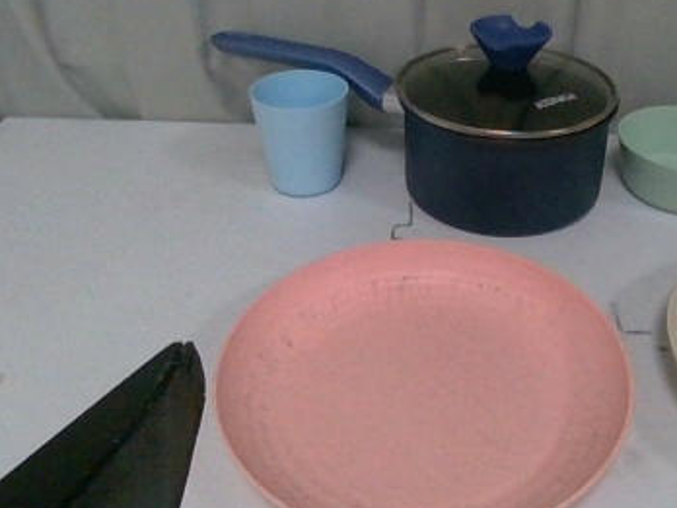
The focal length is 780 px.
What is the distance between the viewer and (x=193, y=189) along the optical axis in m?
0.647

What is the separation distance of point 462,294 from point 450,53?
0.723 ft

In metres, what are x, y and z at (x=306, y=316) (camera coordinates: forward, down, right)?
(0.493, 0.038, -0.019)

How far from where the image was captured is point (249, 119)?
2.400 ft

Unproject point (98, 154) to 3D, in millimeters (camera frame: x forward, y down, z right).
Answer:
(701, -88, -208)

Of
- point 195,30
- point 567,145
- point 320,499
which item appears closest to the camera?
point 320,499

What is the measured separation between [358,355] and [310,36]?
0.997ft

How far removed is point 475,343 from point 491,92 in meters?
0.193

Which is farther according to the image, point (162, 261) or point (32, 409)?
point (162, 261)

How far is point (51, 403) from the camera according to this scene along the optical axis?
1.542 ft

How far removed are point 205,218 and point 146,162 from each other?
108 mm

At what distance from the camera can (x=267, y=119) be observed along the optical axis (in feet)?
1.932

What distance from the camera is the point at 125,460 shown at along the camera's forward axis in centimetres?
8.5

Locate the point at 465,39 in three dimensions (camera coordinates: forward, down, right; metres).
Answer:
(0.637, -0.180, 0.107)

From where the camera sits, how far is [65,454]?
0.082m

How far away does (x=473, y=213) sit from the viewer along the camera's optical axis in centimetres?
56.8

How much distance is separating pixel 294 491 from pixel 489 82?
1.078 feet

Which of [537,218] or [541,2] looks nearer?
[537,218]

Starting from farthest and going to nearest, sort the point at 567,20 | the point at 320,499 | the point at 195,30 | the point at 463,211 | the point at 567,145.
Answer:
the point at 195,30, the point at 567,20, the point at 463,211, the point at 567,145, the point at 320,499

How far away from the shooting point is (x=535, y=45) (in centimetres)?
53.9

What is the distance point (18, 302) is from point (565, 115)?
391mm

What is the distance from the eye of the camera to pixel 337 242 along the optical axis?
0.583m

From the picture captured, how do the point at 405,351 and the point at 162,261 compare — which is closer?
the point at 405,351
